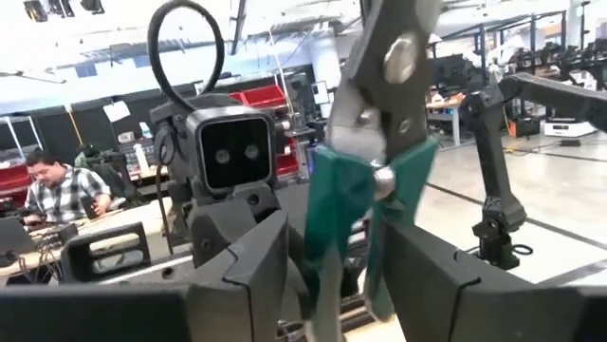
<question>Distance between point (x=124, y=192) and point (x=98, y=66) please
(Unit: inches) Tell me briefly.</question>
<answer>Point (x=124, y=192) and point (x=98, y=66) are 111.0 in apart.</answer>
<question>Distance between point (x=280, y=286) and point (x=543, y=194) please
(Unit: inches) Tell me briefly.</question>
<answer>Point (x=280, y=286) and point (x=543, y=194) are 145.6 in apart.</answer>
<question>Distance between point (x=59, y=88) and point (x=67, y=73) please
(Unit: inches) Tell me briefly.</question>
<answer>Point (x=59, y=88) and point (x=67, y=73) are 9.8 in apart.</answer>
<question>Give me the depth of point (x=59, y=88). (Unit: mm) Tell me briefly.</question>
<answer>The z-distance from the camera to point (x=59, y=88) is 4062 mm.</answer>
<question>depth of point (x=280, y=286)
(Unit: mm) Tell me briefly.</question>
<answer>From where the picture was taken, point (x=280, y=286) is about 91 mm away.</answer>
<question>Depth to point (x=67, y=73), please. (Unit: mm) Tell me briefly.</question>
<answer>Point (x=67, y=73) is at a depth of 4142 mm.</answer>
